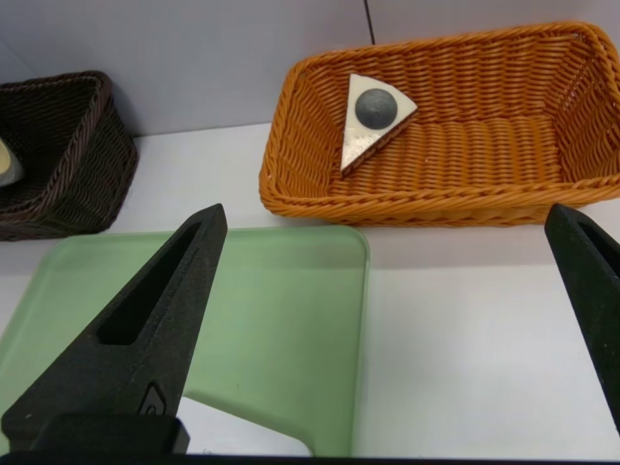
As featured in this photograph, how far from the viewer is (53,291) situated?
0.490 meters

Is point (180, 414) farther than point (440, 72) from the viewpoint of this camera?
No

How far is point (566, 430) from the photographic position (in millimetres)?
275

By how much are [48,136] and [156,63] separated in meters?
0.214

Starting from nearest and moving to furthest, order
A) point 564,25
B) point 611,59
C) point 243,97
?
point 611,59 → point 564,25 → point 243,97

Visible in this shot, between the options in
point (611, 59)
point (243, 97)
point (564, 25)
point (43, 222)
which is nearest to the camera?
point (611, 59)

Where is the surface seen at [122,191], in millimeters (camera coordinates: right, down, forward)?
(-228, -50, 536)

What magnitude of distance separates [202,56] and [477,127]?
0.305 metres

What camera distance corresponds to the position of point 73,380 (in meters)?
0.069

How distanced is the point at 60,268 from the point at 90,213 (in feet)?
0.257

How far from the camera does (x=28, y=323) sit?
475mm

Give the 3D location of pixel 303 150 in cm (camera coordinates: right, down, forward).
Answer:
(-0.5, -8.1, 41.8)

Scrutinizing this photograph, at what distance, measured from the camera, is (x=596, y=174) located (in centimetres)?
30.8

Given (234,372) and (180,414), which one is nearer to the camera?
(180,414)

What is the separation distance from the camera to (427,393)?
31.6 centimetres

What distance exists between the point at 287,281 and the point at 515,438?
0.230 m

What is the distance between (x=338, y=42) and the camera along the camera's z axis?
425mm

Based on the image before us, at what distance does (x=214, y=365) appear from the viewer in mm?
383

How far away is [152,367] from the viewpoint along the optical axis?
0.076m

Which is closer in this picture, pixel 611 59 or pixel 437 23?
pixel 611 59

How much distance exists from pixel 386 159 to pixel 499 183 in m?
0.116

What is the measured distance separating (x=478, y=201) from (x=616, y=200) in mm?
165

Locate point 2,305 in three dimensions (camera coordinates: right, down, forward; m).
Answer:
(-0.346, 0.083, 0.505)
